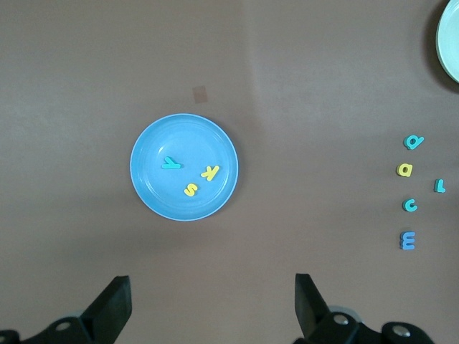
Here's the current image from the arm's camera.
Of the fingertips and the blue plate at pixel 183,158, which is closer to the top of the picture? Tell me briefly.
The blue plate at pixel 183,158 is closer to the top edge than the fingertips.
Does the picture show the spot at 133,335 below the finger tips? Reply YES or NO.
YES.
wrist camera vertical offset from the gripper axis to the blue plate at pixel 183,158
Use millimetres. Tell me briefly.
Just 63 mm up.
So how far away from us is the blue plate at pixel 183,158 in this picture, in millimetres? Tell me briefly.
525 mm from the camera.
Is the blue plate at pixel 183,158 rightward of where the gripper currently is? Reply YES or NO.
NO.
